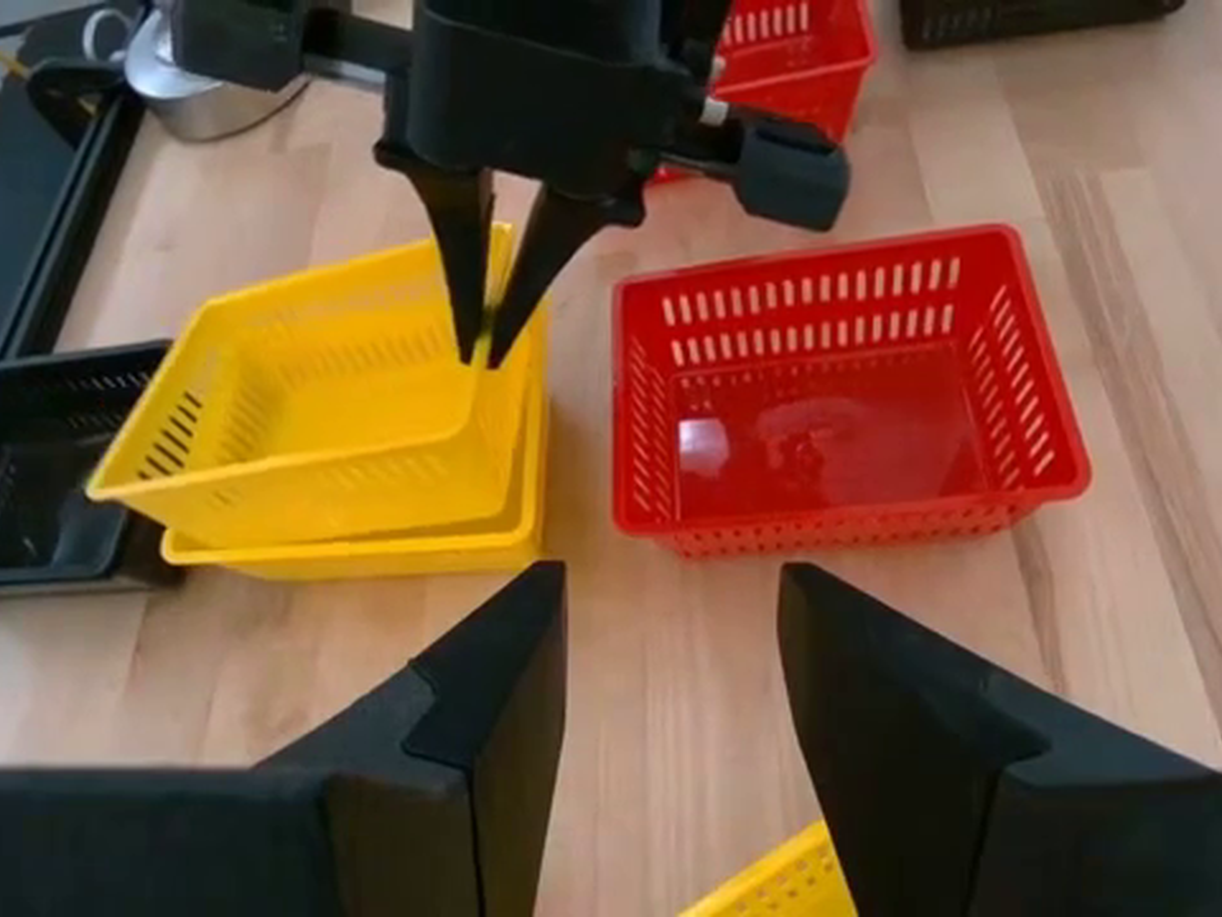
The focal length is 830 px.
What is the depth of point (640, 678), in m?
0.309
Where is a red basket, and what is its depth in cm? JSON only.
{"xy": [843, 411], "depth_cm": 33.8}
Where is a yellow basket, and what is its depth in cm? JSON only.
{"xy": [370, 396], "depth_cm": 38.0}
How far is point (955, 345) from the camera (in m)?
0.336
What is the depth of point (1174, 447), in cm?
30.4
